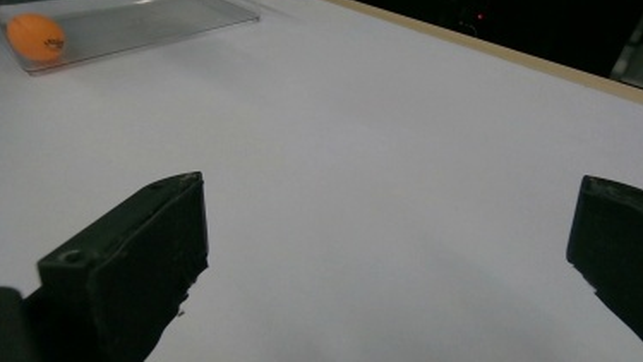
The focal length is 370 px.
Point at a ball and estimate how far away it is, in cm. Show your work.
Position in the image: (36, 35)
Opposite edges: (25, 56), (45, 17)
Size in pixels = sqrt((45 - 25)^2 + (56 - 17)^2) = 44 px
Real size ≈ 4.0 cm
Depth = focal length * real size / size in pixels = 370 * 4.0 / 44 = 33.6 cm
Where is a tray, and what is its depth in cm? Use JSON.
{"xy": [158, 2], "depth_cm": 38.2}
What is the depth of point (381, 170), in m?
0.252
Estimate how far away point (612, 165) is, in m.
0.266
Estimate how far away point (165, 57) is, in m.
0.381
